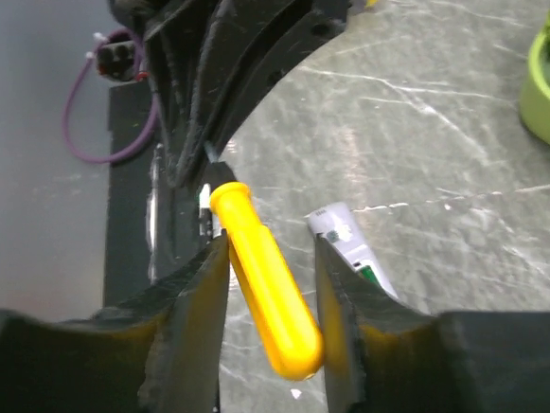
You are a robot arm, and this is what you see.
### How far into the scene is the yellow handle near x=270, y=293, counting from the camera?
0.117 m.

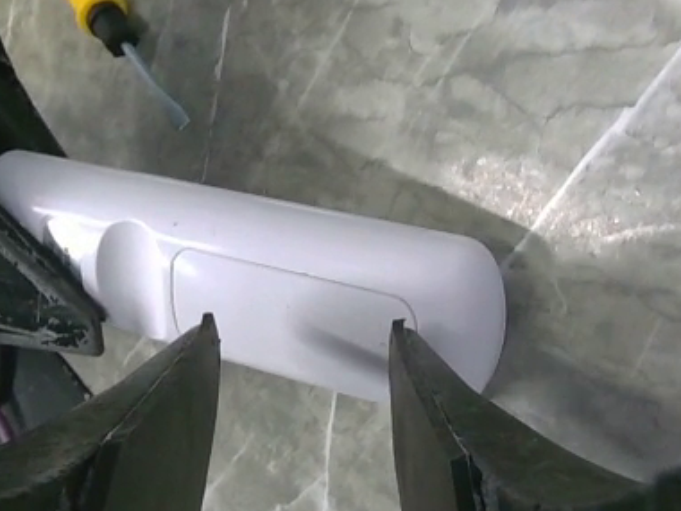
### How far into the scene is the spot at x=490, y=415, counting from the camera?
0.096 m.

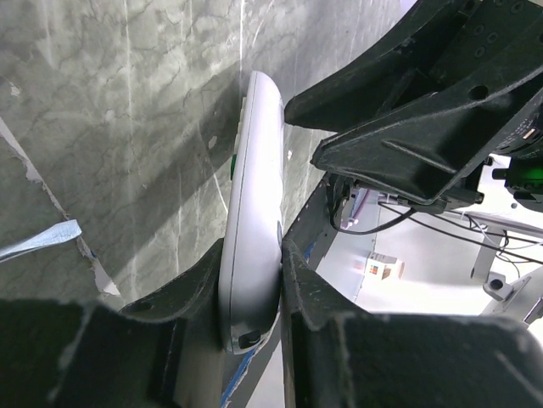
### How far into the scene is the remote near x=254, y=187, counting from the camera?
0.121 m.

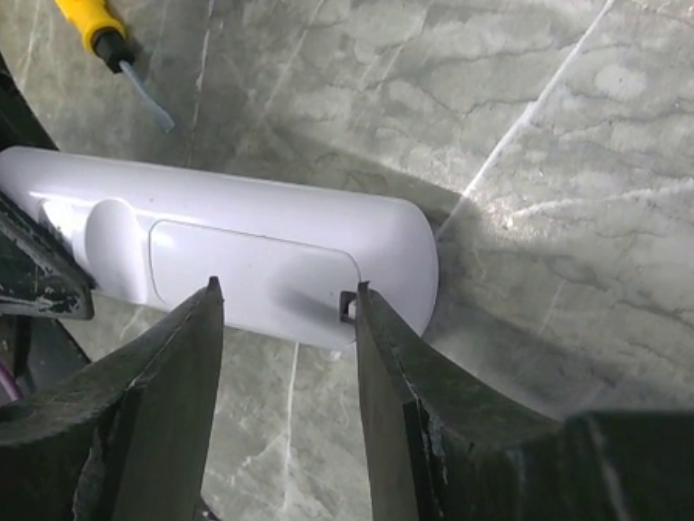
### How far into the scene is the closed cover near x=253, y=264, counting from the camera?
0.156 m.

